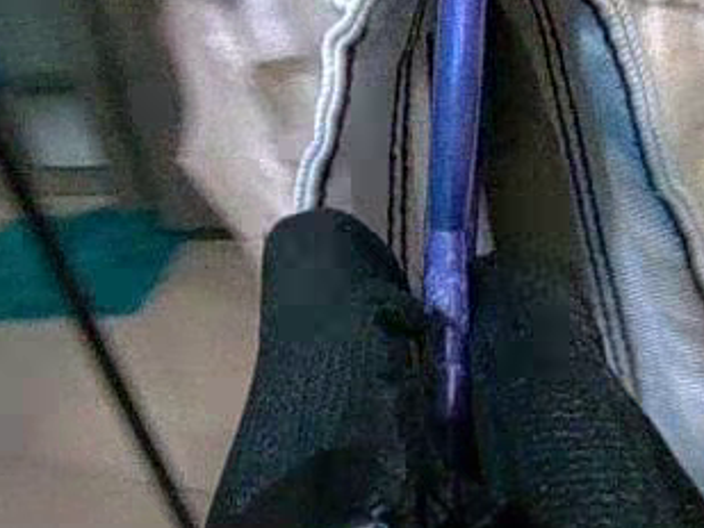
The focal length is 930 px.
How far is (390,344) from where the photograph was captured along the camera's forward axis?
0.07m

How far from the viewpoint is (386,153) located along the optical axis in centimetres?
12.4

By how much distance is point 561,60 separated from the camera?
0.402ft

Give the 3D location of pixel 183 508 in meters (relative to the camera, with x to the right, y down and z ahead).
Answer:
(-0.158, 0.227, 0.880)

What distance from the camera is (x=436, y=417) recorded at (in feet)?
0.24

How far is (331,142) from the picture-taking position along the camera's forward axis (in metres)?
0.12

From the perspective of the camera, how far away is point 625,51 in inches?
4.63

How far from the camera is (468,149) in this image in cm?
9.5

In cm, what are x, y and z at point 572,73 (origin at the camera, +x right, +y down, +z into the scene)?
(3.0, -2.6, 12.3)

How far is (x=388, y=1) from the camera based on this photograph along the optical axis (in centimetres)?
11.5

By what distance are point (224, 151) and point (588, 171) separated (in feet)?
1.94

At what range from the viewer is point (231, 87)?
2.129ft

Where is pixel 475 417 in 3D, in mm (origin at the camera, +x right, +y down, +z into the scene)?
(10, 12, 73)
